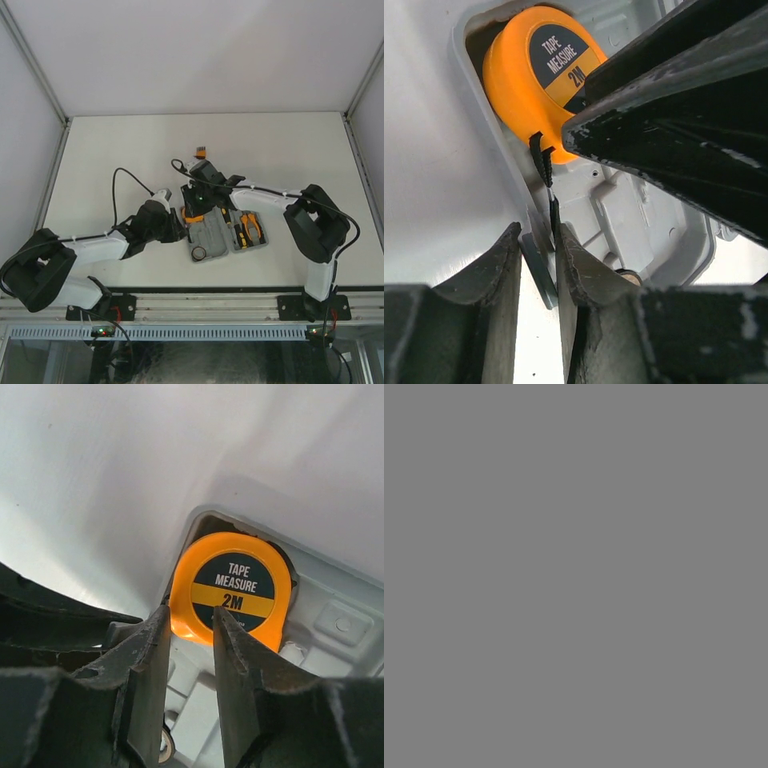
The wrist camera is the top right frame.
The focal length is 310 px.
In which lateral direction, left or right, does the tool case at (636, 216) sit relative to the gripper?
The answer is right.
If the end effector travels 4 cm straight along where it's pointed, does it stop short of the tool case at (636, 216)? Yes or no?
no
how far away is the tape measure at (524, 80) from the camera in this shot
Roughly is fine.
Maybe 12 cm.
